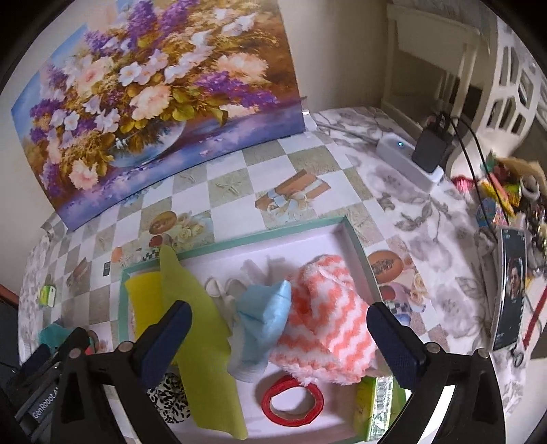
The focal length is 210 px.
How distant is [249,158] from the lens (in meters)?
0.324

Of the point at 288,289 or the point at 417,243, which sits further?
the point at 417,243

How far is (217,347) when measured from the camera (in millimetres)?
168

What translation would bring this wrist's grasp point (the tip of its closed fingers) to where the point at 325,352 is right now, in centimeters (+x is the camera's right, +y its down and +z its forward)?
(3.3, 4.2, 0.0)

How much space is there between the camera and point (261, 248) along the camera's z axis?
241 millimetres

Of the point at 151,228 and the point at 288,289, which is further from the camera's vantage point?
the point at 151,228

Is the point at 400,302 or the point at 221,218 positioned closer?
the point at 400,302

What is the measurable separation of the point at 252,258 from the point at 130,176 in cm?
29.1

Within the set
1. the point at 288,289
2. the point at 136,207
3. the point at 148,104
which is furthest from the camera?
the point at 136,207

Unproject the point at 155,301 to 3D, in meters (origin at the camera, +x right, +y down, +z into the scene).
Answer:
(-0.119, 0.059, 0.175)

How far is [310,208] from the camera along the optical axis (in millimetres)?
264

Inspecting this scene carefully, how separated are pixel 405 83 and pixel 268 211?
0.504 meters

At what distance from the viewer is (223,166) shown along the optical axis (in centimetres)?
32.4

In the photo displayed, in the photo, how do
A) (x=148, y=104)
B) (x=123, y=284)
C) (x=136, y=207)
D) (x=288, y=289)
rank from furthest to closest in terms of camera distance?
(x=136, y=207) > (x=148, y=104) > (x=123, y=284) > (x=288, y=289)

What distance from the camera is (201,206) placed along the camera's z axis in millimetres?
289

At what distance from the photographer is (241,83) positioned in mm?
261

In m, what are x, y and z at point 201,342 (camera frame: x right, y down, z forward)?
(-0.067, 0.091, 0.162)

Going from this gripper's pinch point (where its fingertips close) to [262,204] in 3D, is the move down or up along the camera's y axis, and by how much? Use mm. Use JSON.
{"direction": "up", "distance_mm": 85}

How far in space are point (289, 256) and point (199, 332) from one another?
125mm

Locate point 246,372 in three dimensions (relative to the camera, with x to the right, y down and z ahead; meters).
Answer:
(-0.021, 0.090, 0.122)

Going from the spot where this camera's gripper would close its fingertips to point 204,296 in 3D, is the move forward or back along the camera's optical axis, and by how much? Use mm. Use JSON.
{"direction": "forward", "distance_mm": 74}

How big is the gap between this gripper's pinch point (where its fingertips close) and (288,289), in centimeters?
1.1

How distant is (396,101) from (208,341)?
613mm

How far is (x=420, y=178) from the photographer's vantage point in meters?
0.250

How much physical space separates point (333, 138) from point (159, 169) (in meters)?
0.314

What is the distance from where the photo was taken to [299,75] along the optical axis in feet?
1.069

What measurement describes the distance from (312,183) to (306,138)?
0.108m
